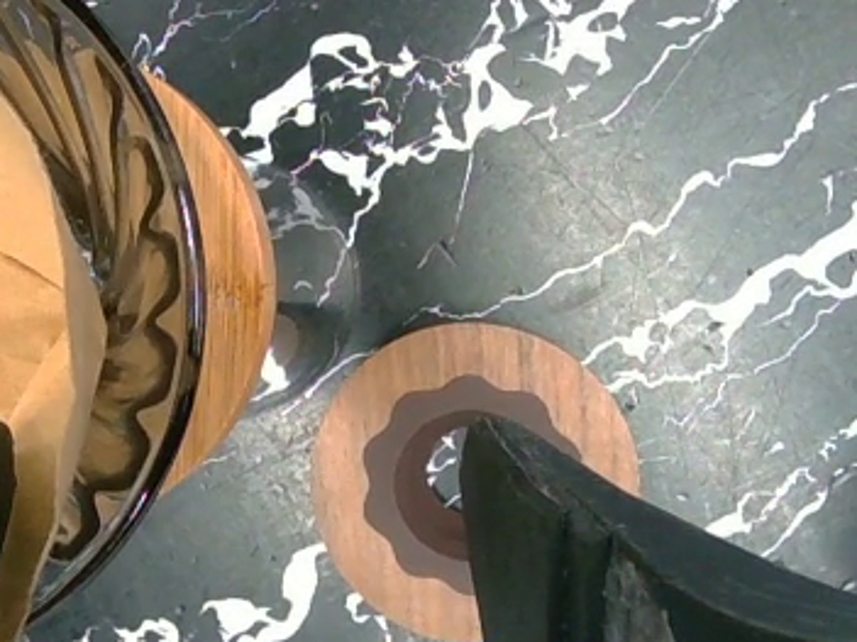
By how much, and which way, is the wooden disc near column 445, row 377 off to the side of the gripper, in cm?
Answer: Right by 5.8 cm.
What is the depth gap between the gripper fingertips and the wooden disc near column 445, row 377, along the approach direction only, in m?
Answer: 0.092 m.
